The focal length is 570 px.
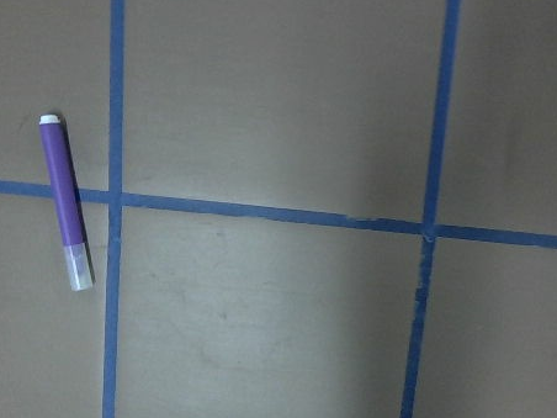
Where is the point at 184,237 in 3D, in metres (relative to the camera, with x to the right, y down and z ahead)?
(-0.073, 0.022, 0.447)

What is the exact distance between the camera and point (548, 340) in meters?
0.437

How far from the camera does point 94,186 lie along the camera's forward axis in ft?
1.468

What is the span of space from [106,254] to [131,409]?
0.131m

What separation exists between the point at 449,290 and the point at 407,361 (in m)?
0.067

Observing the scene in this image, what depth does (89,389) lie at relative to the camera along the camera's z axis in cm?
46.9

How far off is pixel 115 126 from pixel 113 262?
10.4 centimetres

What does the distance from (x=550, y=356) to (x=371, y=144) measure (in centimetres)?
22.1

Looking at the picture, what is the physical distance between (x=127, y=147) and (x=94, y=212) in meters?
0.057

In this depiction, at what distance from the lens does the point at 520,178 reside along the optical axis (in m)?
0.424

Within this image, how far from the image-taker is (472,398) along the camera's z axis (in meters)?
0.447

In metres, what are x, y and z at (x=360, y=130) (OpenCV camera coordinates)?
(0.061, -0.059, 0.428)

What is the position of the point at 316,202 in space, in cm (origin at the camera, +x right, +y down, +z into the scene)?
(2.9, -0.5, 43.7)

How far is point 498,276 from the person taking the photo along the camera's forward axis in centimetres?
43.4

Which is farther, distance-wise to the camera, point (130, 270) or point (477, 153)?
point (130, 270)

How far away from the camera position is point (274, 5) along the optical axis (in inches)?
16.62

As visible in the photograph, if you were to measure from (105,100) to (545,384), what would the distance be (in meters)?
0.408

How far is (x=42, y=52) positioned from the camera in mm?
438

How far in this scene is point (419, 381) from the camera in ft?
1.471
